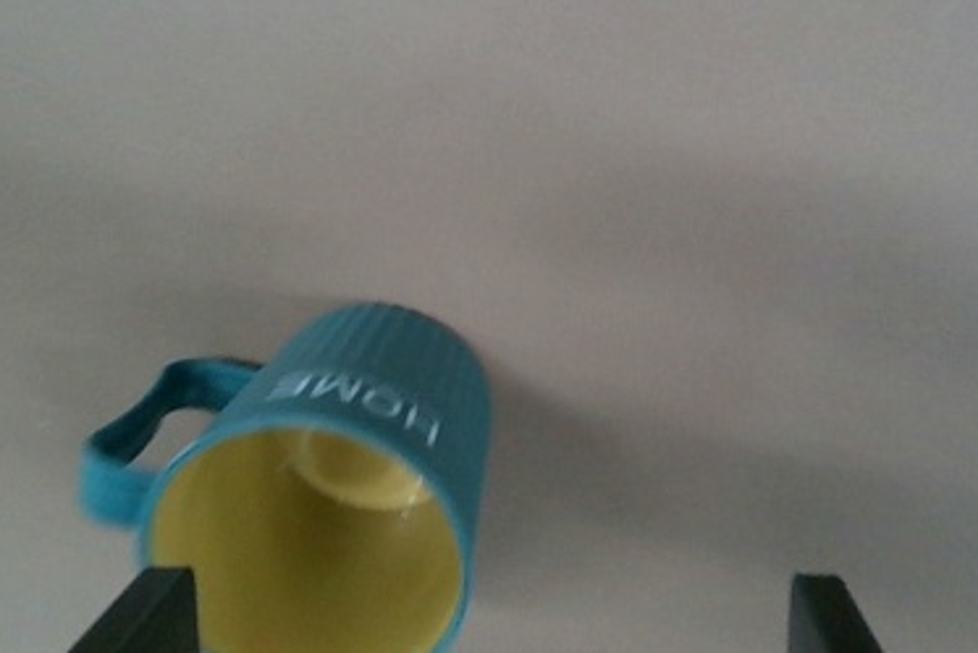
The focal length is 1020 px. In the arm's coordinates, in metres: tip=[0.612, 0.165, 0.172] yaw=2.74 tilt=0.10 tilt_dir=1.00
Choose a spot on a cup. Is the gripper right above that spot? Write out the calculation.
Cup: pixel (329, 525)
Where the gripper would land: (540, 292)
Offset right in the picture ≈ -0.070 m
Offset up in the picture ≈ -0.072 m
Picture right, in the arm's axes = (cos(yaw), sin(yaw)) = (cos(2.74), sin(2.74)) = (-0.920, 0.391)
Picture up, in the arm's axes = (-sin(yaw), cos(yaw)) = (-0.391, -0.920)
Move = offset right × picture right + offset up × picture up = -0.070 × (-0.920, 0.391) + (-0.072) × (-0.391, -0.920) = (0.093, 0.039) m
New position = tip + move = (0.612, 0.165) + (0.093, 0.039) = (0.705, 0.204) m
Length of the move = √(0.093² + 0.039²) = 0.101 m
Lined up (within 0.02 m)? 0.101 ≥ 0.02, so no
